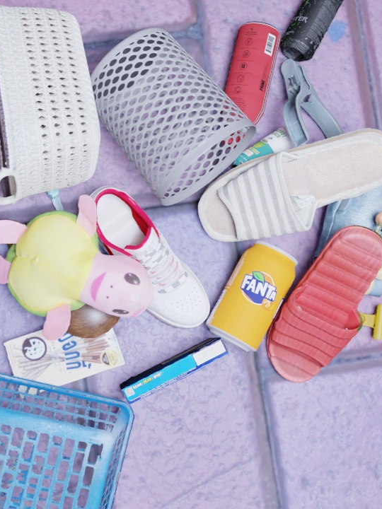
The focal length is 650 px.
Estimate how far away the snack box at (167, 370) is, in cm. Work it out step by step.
Opposite edges: (124, 394), (224, 344)
True size across the line of sight ≈ 15.3 cm
Size in the image = √((224 − 124)² + (394 − 344)²) = 112 px
Distance = focal length × true size ÷ size in the image = 650 × 15.3 ÷ 112 = 88.8 cm
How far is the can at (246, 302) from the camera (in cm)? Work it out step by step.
Opposite edges: (278, 247), (228, 341)
True size across the line of sight ≈ 14.7 cm
Size in the image = √((278 − 228)² + (341 − 247)²) = 106 px
Distance = focal length × true size ÷ size in the image = 650 × 14.7 ÷ 106 = 90.1 cm
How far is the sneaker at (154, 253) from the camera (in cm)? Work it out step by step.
Opposite edges: (99, 187), (195, 327)
True size across the line of sight ≈ 23.0 cm
Size in the image = √((195 − 99)² + (327 − 187)²) = 170 px
Distance = focal length × true size ÷ size in the image = 650 × 23.0 ÷ 170 = 87.9 cm
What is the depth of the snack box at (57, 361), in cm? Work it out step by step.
Opposite edges: (11, 370), (116, 337)
True size across the line of sight ≈ 15.2 cm
Size in the image = √((116 − 11)² + (370 − 337)²) = 110 px
Distance = focal length × true size ÷ size in the image = 650 × 15.2 ÷ 110 = 89.8 cm
